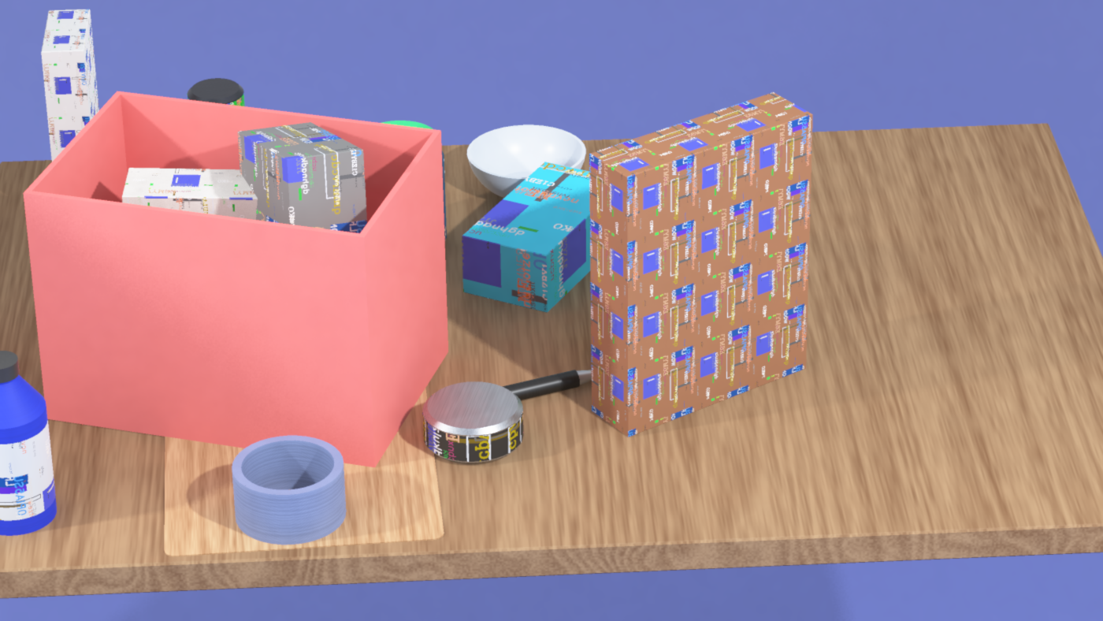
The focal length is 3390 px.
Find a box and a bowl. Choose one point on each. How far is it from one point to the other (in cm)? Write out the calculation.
Box: at (699, 262), depth ≈ 285.3 cm
Bowl: at (521, 154), depth ≈ 331.7 cm
Difference in the image plane ≈ 19.0 cm
Depth difference = 331.7 − 285.3 = 46.4 cm
Distance = √(difference in the image plane² + depth difference²) = √(19.0² + 46.4²) = 50.1 cm
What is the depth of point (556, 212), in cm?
311.9
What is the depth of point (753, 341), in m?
2.931
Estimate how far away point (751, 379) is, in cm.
294.9
